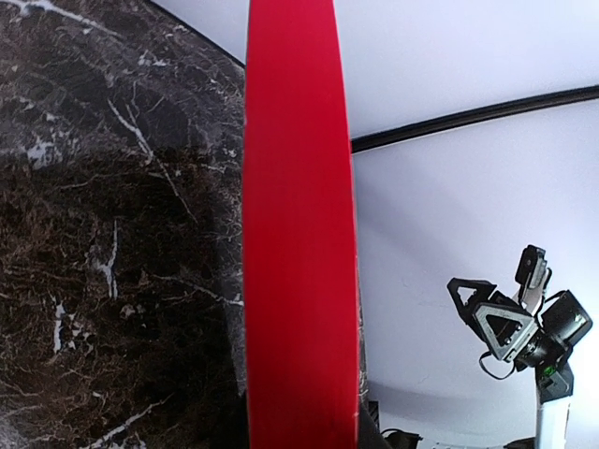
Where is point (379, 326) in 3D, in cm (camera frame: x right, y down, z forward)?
(23.6, 27.1, 81.0)

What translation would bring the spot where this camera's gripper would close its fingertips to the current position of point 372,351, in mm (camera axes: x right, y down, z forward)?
(219, 286, 716)

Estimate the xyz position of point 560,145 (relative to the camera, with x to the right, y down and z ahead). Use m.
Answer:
(0.694, -0.207, 0.608)

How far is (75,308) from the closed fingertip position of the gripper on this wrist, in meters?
0.218

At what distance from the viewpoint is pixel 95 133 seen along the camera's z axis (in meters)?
0.256

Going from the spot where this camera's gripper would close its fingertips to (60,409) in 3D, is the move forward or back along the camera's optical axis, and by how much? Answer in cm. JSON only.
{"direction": "forward", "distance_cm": 8.7}

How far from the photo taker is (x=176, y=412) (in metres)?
0.275

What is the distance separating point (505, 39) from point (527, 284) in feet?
1.501

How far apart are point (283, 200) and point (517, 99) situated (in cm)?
90.2

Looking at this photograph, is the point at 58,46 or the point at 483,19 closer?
the point at 58,46

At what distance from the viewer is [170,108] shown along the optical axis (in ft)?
1.124

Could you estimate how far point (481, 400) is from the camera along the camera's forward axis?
640 millimetres

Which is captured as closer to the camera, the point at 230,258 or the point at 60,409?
the point at 60,409

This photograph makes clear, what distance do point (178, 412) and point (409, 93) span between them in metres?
0.727

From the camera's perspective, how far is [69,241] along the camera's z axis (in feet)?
0.730

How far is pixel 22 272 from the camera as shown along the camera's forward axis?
0.182 meters

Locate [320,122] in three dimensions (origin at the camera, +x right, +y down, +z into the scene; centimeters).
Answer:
(0.6, -2.2, 6.5)

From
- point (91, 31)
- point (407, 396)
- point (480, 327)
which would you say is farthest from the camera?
point (407, 396)

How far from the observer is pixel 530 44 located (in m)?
0.443

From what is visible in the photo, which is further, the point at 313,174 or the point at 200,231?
the point at 200,231

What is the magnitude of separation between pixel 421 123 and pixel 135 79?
28.84 inches

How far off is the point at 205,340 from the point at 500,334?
345mm

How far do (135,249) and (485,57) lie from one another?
69.3cm

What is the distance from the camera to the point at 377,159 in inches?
34.51

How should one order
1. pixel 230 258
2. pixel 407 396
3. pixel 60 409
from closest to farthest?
pixel 60 409, pixel 230 258, pixel 407 396

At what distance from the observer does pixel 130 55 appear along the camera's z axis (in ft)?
0.970

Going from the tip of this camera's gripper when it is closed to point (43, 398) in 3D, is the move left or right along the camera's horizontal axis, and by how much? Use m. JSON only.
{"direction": "left", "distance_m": 0.193}
